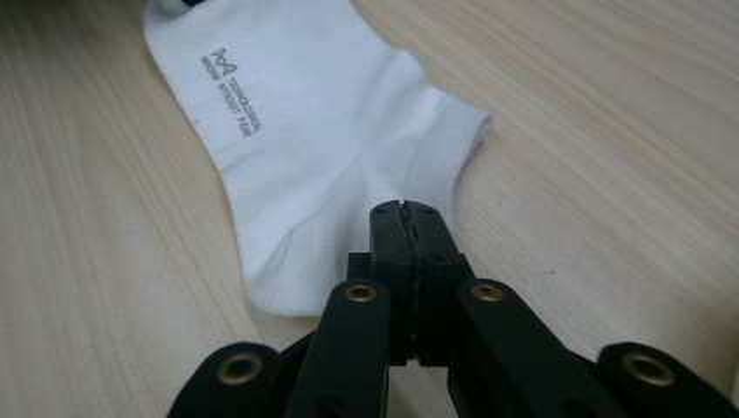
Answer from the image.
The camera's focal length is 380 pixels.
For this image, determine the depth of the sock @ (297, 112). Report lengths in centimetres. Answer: Roughly 12.7 centimetres from the viewpoint.
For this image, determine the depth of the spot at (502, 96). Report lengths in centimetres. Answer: Roughly 14.0 centimetres from the viewpoint.
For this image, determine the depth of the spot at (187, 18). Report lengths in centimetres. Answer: Roughly 15.7 centimetres from the viewpoint.
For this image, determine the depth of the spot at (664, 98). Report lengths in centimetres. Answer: Roughly 13.6 centimetres from the viewpoint.
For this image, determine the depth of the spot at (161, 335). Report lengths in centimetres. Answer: Roughly 10.9 centimetres from the viewpoint.
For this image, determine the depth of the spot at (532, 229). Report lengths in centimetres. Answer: Roughly 11.8 centimetres from the viewpoint.
